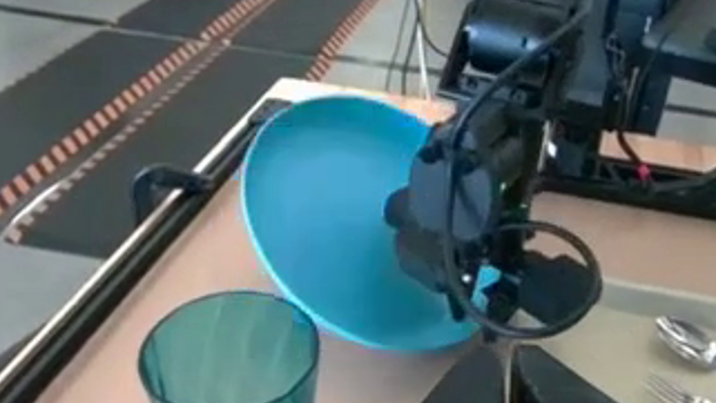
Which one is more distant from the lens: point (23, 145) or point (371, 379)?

Point (23, 145)

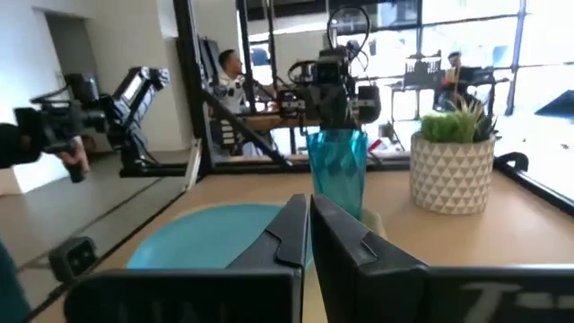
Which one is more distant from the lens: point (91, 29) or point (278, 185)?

Point (91, 29)

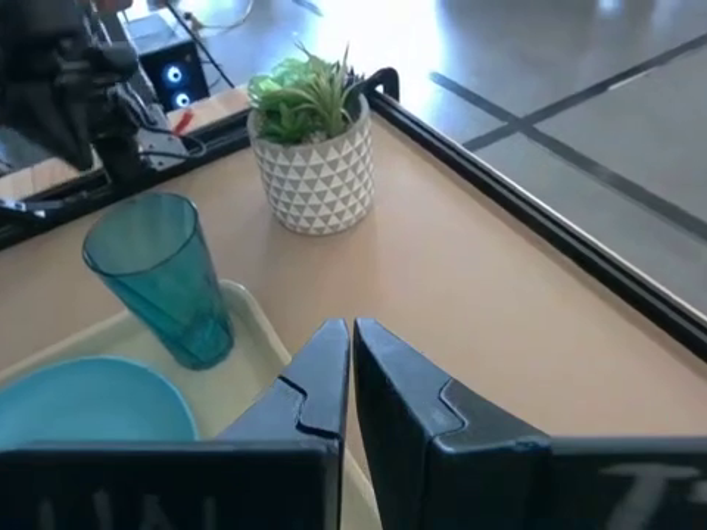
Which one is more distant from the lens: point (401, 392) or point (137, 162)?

Point (137, 162)

